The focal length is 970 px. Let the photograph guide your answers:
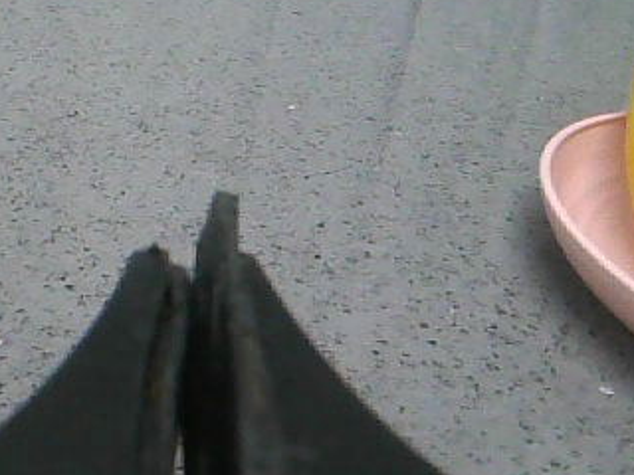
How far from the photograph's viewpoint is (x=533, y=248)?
0.335 m

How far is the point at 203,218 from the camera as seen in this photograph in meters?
0.312

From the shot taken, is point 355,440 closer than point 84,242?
Yes

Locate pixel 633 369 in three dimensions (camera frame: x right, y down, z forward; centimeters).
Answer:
(8.5, 3.4, 28.6)

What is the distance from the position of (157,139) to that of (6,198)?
72 mm

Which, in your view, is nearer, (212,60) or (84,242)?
(84,242)

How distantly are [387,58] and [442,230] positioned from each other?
168 millimetres

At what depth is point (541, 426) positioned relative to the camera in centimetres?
25.6

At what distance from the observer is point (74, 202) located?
0.306 m

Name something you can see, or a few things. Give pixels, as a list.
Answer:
- pink plate (619, 266)

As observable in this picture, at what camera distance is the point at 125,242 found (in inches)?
11.48

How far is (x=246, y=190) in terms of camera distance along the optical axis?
33.3cm

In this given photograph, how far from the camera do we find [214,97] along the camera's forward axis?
1.312 feet

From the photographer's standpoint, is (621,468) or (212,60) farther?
(212,60)

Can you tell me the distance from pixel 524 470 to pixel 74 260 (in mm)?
130

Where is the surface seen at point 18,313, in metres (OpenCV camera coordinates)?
(-0.078, 0.020, 0.253)

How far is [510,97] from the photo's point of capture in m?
0.459
